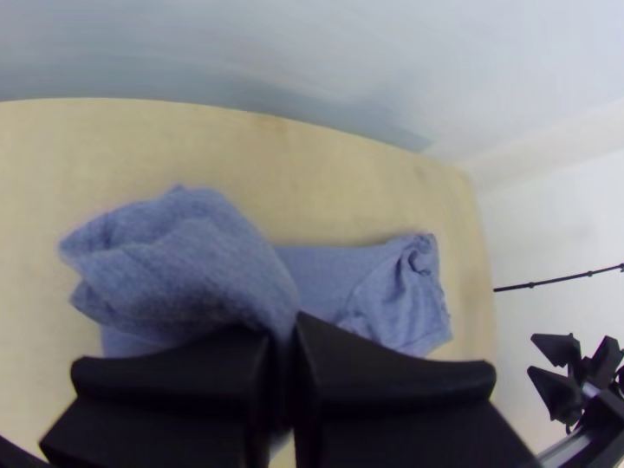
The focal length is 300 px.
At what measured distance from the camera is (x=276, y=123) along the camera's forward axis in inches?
12.71

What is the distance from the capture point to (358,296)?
30.9 centimetres

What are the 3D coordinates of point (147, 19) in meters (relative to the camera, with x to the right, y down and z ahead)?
(-0.176, -0.245, 0.234)

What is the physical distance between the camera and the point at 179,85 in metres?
0.369

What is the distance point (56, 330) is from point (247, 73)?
0.403 m

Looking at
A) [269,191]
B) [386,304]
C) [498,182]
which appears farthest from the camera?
[498,182]

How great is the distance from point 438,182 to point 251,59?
1.366 feet

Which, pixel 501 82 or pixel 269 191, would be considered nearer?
pixel 269 191

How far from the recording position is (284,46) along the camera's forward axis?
35.1 cm

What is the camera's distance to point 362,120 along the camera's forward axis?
61.3 cm

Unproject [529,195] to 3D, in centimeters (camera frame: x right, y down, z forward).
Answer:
(140.2, -24.9, 152.8)

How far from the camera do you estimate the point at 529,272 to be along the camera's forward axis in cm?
155.1

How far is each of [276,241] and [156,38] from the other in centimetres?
28.7

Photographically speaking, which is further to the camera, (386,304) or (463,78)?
(463,78)

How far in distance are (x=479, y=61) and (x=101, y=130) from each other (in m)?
0.583

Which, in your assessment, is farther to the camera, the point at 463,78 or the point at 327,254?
the point at 463,78

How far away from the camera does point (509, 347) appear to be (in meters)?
1.529

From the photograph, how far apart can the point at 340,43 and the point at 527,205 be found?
1797 mm

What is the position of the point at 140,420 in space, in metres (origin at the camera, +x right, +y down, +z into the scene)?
(-0.025, 0.029, 0.033)

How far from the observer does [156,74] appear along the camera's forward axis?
1.083 ft

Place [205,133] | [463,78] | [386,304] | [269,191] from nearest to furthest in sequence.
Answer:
[205,133], [269,191], [386,304], [463,78]

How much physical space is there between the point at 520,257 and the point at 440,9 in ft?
5.946

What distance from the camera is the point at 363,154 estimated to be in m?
0.414
